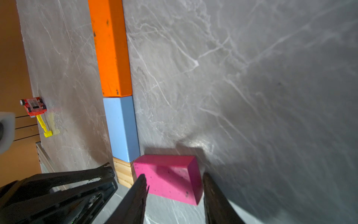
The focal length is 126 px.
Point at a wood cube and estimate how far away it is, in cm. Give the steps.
Pixel: (124, 172)
Edges: (122, 160), (126, 187)
Size in pixels = √((126 - 122)² + (187 - 160)²) = 27 px
Physical size ≈ 2.8 cm
Depth = focal length × physical size / size in pixels = 126 × 2.8 / 27 = 13.1 cm
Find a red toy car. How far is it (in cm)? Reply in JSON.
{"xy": [33, 105], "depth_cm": 27.8}
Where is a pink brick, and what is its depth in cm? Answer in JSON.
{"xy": [170, 178], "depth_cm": 9.7}
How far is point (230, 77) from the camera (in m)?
0.075
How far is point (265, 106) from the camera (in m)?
0.068
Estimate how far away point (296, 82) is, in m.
0.060
